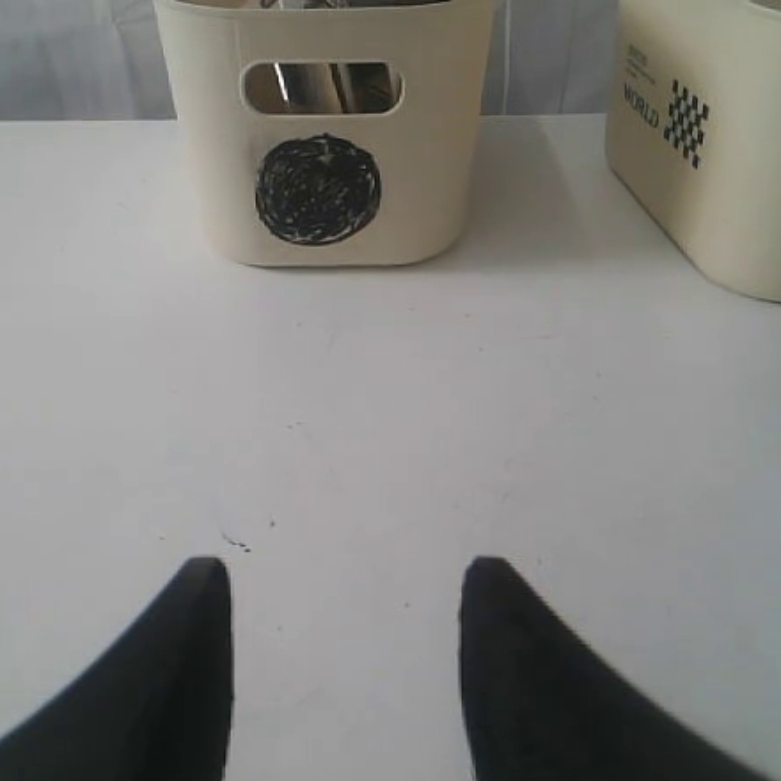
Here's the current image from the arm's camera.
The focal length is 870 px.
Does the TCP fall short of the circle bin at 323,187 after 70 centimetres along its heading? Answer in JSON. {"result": false}
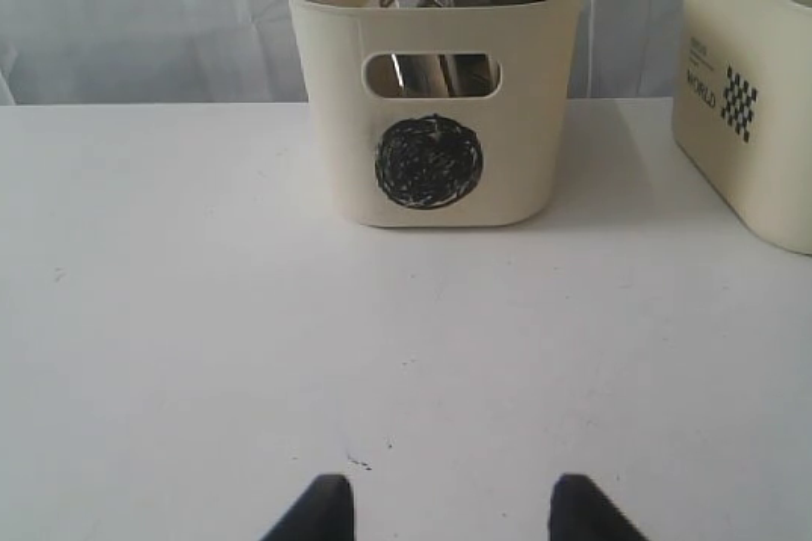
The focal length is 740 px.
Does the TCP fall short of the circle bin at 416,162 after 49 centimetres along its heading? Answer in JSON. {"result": false}
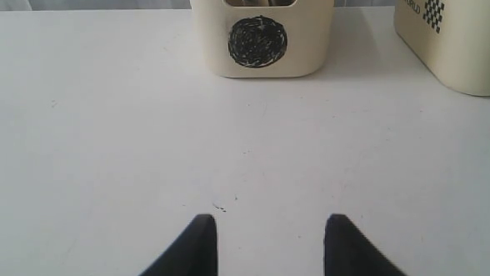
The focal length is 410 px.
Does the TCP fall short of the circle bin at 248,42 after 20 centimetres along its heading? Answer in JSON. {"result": true}
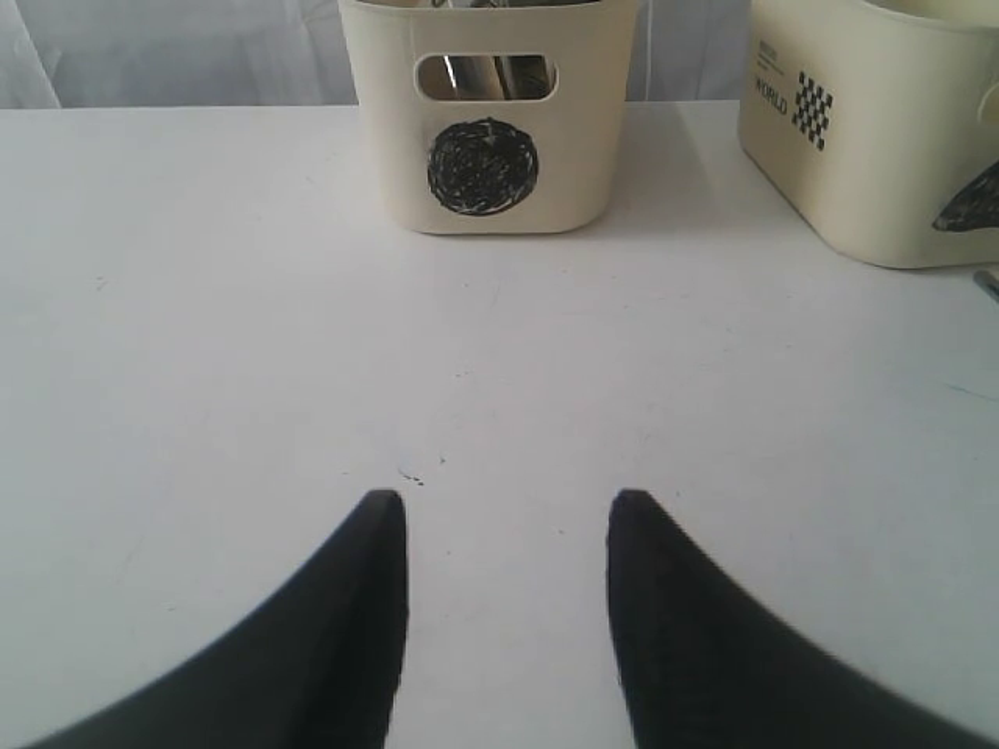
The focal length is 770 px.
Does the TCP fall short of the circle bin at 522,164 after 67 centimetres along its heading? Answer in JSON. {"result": false}
